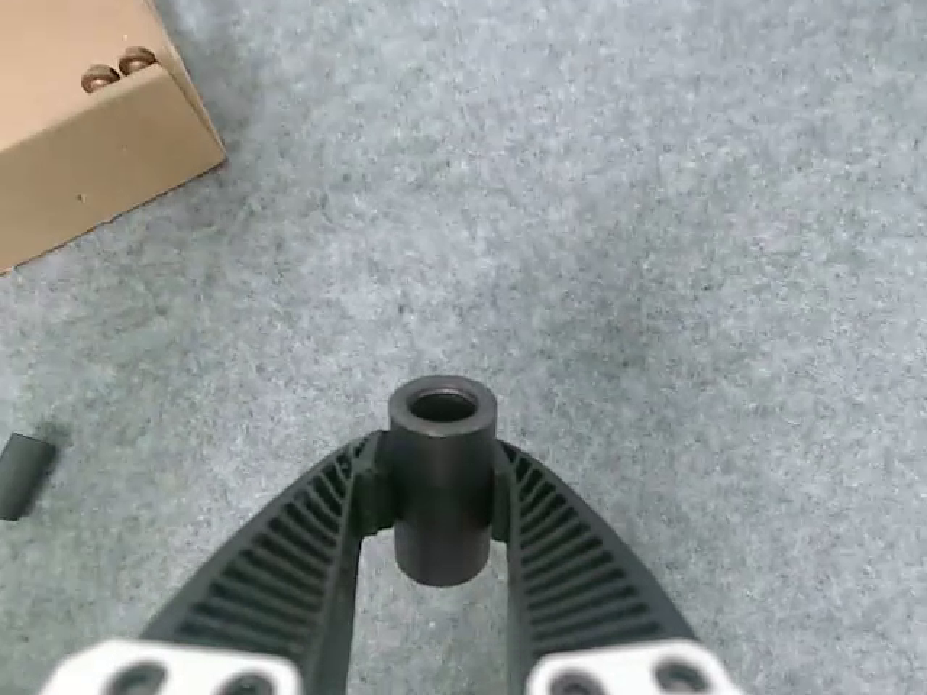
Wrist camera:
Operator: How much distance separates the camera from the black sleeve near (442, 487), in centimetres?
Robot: 12.0 cm
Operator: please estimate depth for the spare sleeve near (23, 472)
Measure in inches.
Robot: 10.9 in
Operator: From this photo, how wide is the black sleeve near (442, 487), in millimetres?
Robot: 21 mm
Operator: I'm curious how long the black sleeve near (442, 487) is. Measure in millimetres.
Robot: 43 mm
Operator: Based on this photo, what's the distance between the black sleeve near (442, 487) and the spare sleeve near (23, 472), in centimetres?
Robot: 24.3 cm
